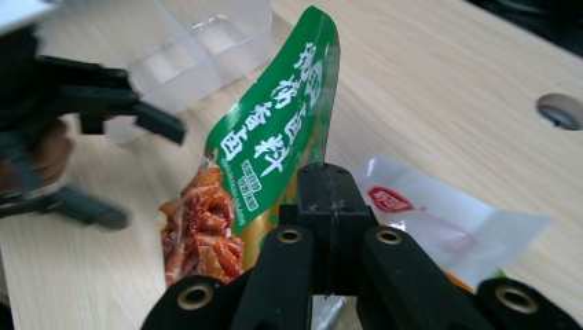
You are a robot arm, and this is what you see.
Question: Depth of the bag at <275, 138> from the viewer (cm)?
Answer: 14.7cm.

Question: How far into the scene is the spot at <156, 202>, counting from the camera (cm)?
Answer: 28.6cm.

